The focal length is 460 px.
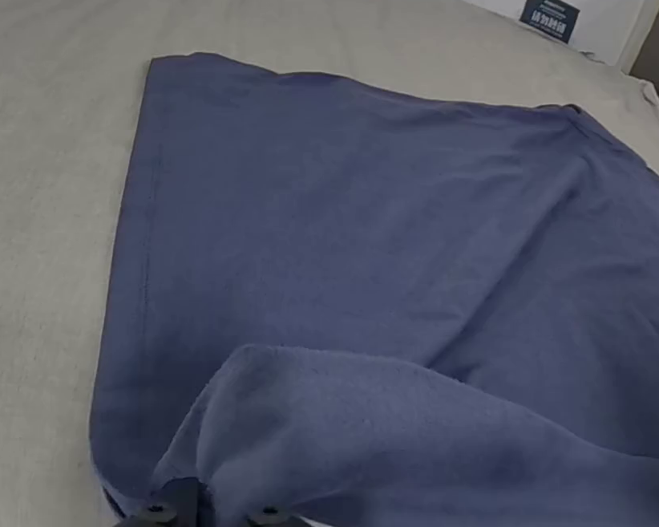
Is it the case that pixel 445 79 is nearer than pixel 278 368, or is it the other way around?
pixel 278 368

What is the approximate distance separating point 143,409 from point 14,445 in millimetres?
59

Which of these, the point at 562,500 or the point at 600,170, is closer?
the point at 562,500

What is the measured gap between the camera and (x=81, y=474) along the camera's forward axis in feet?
0.49

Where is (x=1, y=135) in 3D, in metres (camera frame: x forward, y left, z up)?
(0.259, 0.230, 0.098)

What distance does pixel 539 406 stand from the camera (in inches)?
9.58

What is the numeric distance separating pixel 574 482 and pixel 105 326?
0.24m

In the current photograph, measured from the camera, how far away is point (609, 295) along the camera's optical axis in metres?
0.34

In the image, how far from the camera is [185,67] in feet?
1.20

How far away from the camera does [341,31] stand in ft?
1.80

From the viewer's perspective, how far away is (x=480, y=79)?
0.58 metres

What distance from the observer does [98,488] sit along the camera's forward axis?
0.15 m

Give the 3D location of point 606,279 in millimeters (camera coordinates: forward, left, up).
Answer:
(353, -240, -11)

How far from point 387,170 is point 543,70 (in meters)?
0.59

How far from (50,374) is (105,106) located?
0.23m

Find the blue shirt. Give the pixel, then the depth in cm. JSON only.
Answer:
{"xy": [404, 250], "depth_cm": 28.9}

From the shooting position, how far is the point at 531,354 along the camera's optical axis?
0.880ft

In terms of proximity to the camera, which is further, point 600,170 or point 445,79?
point 445,79
